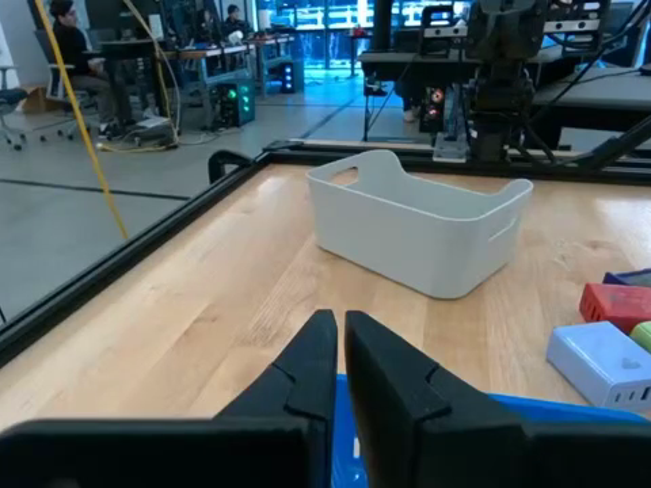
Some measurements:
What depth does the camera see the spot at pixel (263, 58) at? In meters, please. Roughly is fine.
Roughly 5.30 meters
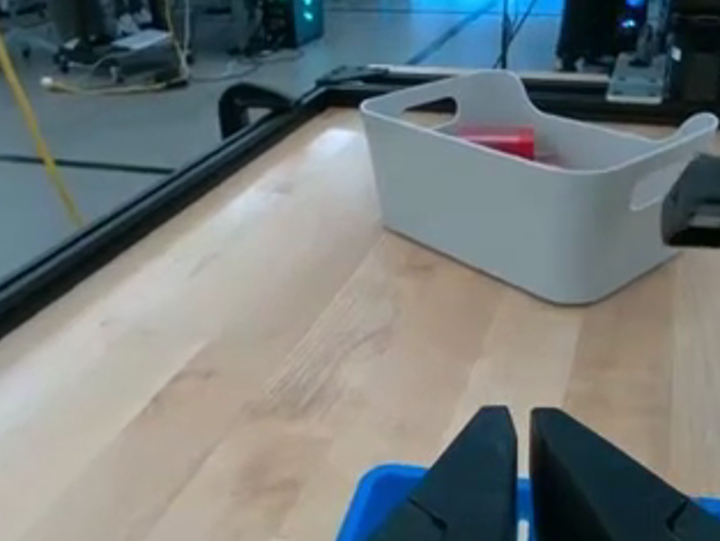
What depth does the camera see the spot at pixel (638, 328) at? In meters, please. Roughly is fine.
Roughly 0.38 meters
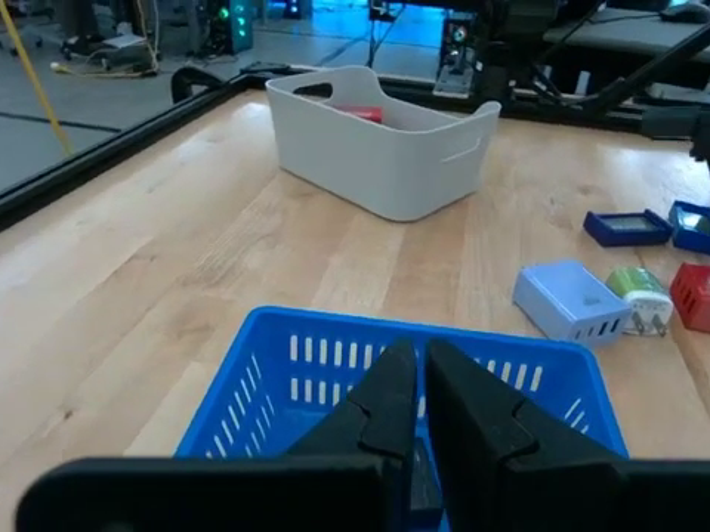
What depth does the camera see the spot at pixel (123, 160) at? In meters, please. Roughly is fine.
Roughly 0.51 meters
